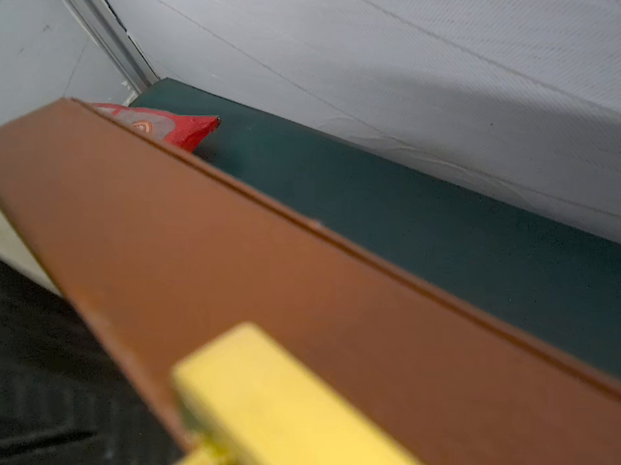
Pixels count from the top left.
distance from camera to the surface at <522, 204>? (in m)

0.338 m or so.

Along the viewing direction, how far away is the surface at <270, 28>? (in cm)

Depth: 38.3 cm.

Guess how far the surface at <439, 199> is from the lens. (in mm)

Roughly 350 mm.

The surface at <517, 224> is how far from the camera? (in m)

About 0.315 m from the camera.

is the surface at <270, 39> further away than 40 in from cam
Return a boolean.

false

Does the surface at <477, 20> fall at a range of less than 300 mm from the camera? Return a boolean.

true

